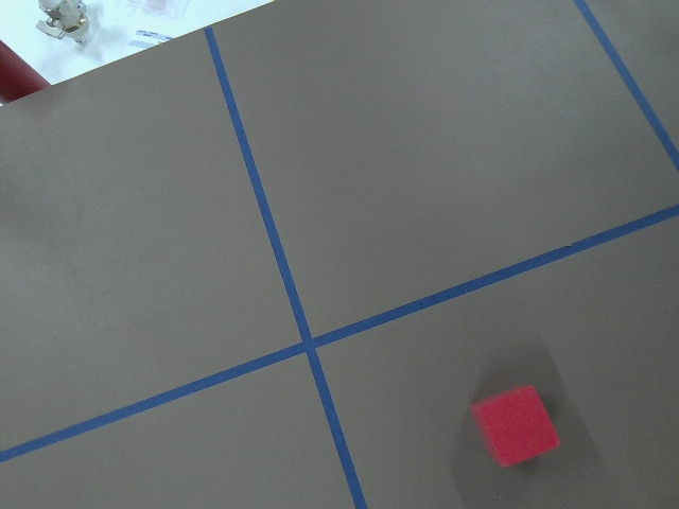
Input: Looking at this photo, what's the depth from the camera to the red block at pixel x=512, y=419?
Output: Roughly 0.389 m
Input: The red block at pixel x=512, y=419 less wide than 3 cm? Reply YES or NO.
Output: NO
